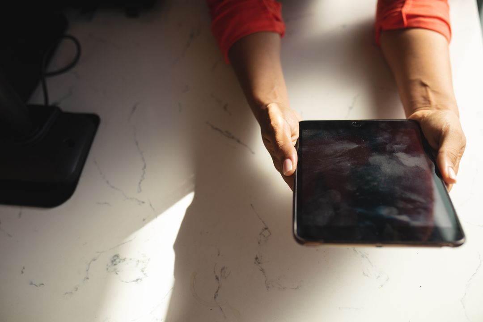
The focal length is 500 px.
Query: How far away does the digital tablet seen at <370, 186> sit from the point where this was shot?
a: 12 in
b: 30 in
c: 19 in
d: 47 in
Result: c: 19 in
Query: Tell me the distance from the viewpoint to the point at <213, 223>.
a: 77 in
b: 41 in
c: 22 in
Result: c: 22 in
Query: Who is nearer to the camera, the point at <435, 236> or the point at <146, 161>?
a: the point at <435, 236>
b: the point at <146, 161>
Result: a: the point at <435, 236>
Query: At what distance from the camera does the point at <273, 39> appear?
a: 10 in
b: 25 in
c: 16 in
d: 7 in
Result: b: 25 in
